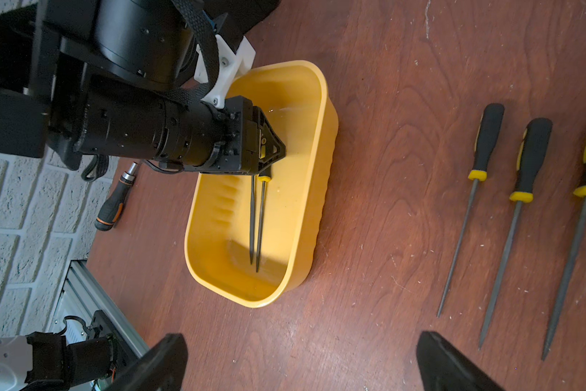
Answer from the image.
the laid-out files near (528, 164) alignment move from the gripper axis (centimeters; positive means right and up) = 17.0, 3.4
remaining gripper advance to the laid-out files near (528, 164) (centimeters) = 11.8
